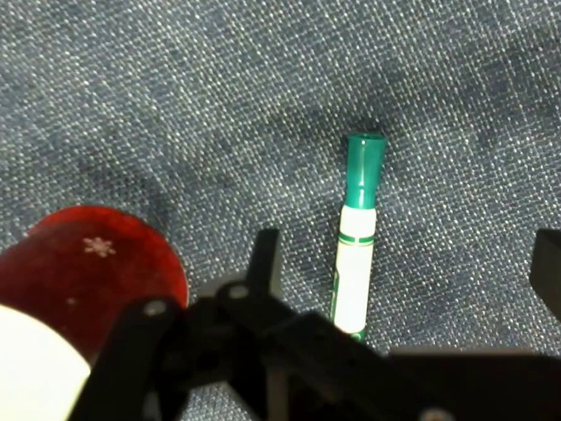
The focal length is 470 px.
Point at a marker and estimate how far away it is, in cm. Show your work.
Position in the image: (366, 143)
Endpoints: (339, 234), (373, 238)
Size in pixels = √((373 − 339)² + (238 − 234)²) = 34 px
Real size ≈ 1.6 cm
Depth = focal length × real size ÷ size in pixels = 470 × 1.6 ÷ 34 = 22.1 cm
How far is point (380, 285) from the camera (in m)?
0.246
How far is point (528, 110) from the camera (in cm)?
21.5
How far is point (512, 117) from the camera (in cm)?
21.7
